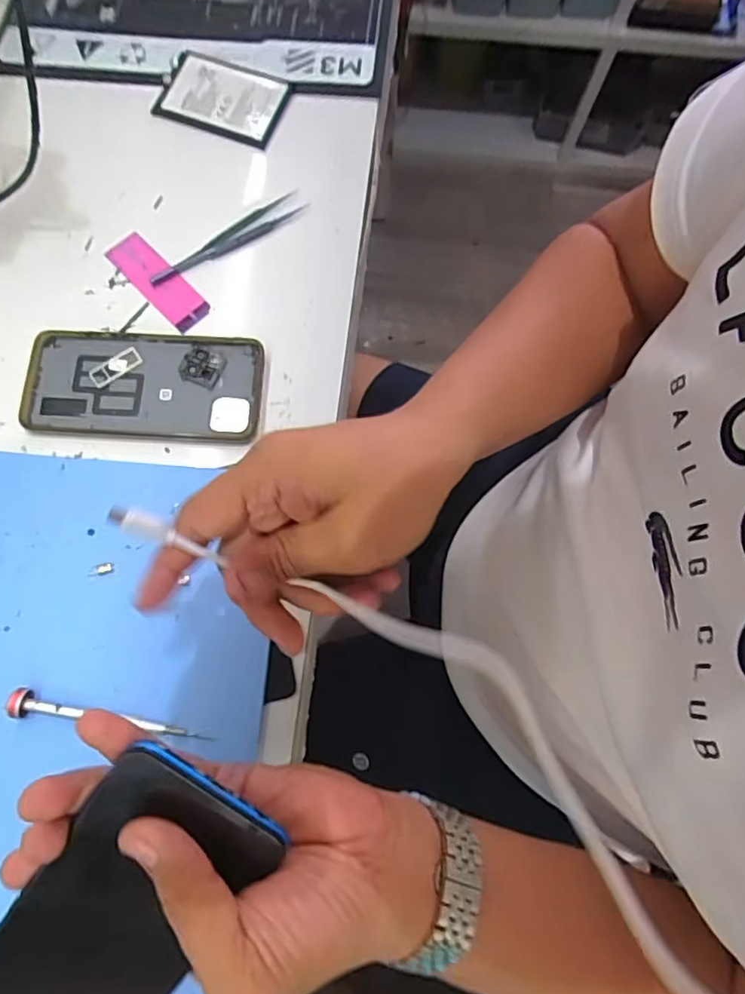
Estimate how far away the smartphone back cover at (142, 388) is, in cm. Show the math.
Edges: (24, 380), (262, 394)
Physical size parallel to the image plane ≈ 17.0 cm
Size in the image = sqrt((262 - 24)^2 + (394 - 380)^2) = 238 px
Focal length ≈ 560 px
Depth = focal length * physical size / size in the image = 560 * 17.0 / 238 = 40.0 cm
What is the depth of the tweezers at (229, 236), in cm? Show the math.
Edges: (152, 285), (301, 204)
Physical size parallel to the image plane ≈ 13.0 cm
Size in the image = sqrt((301 - 152)^2 + (285 - 204)^2) = 170 px
Depth = focal length * physical size / size in the image = 560 * 13.0 / 170 = 42.8 cm
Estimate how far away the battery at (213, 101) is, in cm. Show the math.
Edges: (165, 82), (279, 119)
Physical size parallel to the image plane ≈ 9.9 cm
Size in the image = sqrt((279 - 165)^2 + (119 - 82)^2) = 120 px
Depth = focal length * physical size / size in the image = 560 * 9.9 / 120 = 46.2 cm
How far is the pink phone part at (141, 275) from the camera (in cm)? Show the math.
Edges: (117, 243), (198, 323)
Physical size parallel to the image plane ≈ 8.7 cm
Size in the image = sqrt((198 - 117)^2 + (323 - 243)^2) = 114 px
Depth = focal length * physical size / size in the image = 560 * 8.7 / 114 = 42.7 cm
